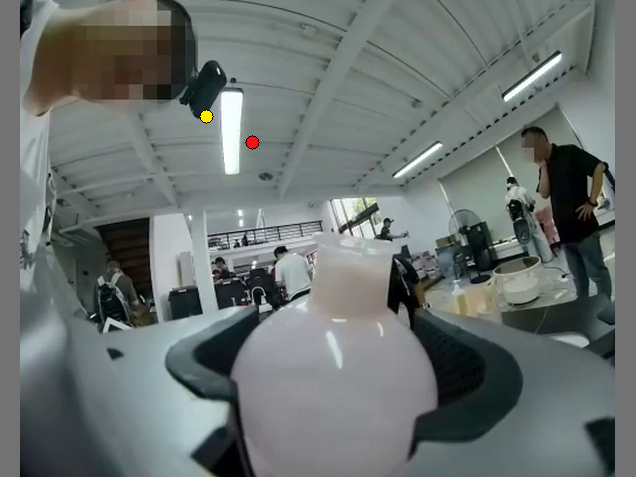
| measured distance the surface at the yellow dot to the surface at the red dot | 2ft. |
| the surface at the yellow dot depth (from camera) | 5ft. |
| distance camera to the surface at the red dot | 7ft. |
